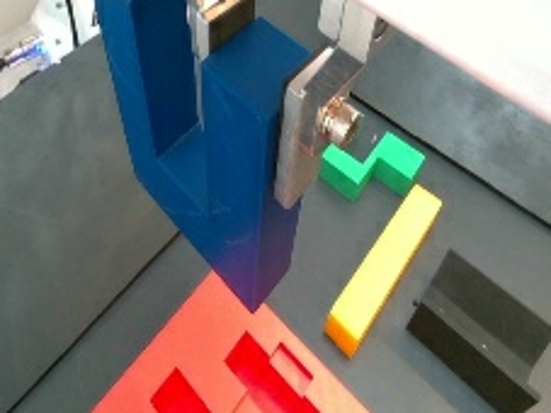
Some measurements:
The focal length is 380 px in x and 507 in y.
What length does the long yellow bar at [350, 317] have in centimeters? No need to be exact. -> ~20 cm.
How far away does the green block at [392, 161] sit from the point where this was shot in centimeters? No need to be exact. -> ~53 cm.
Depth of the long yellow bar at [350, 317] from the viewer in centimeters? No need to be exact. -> ~41 cm.
